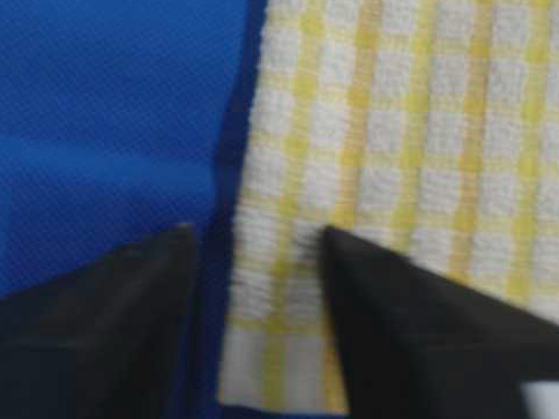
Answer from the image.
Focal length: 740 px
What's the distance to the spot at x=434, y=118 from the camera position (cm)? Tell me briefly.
The spot at x=434, y=118 sits about 16.5 cm away.
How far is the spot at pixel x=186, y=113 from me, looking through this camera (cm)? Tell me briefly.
It's roughly 16.0 cm from the lens.
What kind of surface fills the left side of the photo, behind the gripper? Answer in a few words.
Blue woven fabric
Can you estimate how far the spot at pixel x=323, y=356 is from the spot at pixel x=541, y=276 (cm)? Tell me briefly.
~5.3 cm
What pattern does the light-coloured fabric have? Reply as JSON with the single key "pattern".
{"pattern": "checked"}
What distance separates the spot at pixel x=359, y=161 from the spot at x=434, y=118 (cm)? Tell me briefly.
Roughly 2.0 cm in a straight line.
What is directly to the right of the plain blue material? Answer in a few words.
A yellow and white cloth
